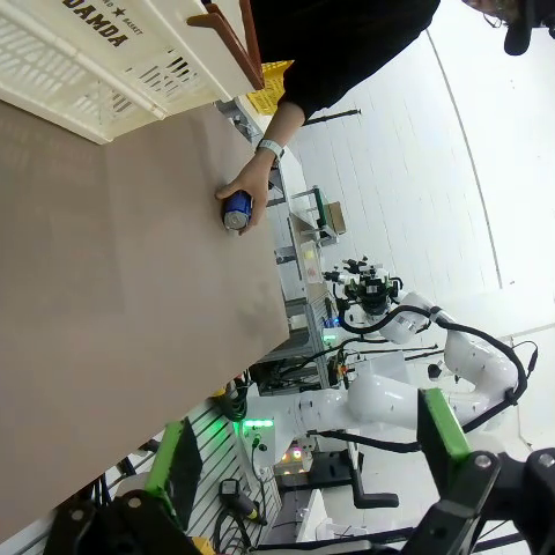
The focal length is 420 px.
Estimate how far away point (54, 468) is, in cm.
28.4
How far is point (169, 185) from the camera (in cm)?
62.0
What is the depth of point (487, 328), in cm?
409.1
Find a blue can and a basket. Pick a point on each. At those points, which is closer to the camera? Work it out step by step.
Blue can: at (237, 207), depth ≈ 82.5 cm
Basket: at (103, 69), depth ≈ 30.0 cm
Comparison: 30.0 < 82.5
Closer: basket
